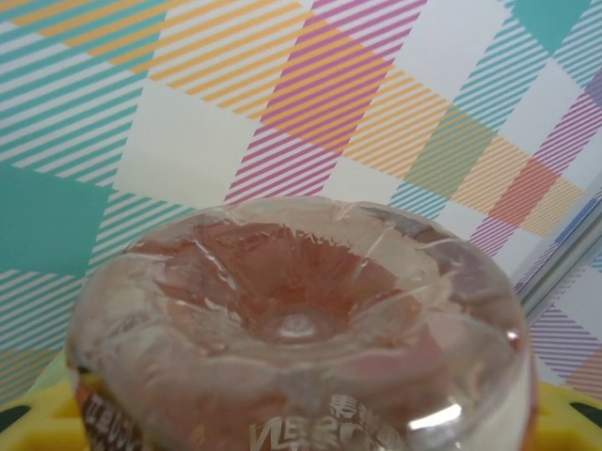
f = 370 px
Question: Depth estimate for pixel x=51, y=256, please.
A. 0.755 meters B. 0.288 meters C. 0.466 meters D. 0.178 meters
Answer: B

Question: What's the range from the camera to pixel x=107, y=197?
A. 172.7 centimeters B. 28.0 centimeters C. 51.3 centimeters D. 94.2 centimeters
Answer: B

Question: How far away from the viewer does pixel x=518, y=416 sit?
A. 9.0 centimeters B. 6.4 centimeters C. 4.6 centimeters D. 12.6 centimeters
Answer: B

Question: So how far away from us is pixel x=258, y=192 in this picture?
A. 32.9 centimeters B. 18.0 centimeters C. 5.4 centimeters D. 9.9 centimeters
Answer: A

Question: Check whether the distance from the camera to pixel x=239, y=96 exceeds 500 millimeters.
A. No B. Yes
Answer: A

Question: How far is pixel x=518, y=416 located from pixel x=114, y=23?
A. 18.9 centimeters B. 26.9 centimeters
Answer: B

